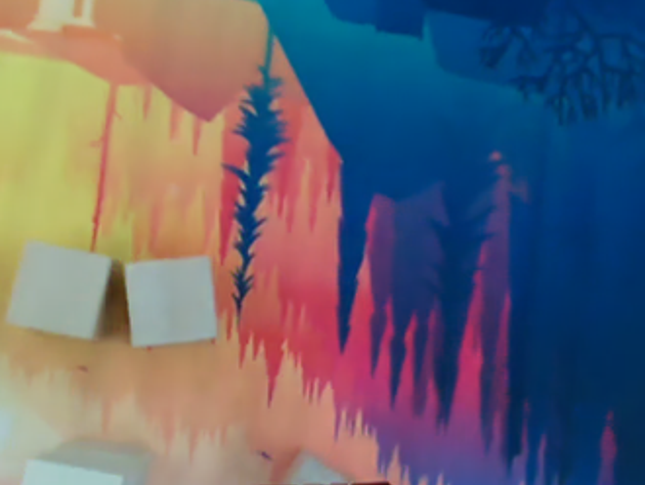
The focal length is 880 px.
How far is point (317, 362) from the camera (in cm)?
34.7
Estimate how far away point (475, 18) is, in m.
0.363
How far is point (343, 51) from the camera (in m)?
0.357
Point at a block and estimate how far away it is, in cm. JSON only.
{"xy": [65, 274], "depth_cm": 31.1}
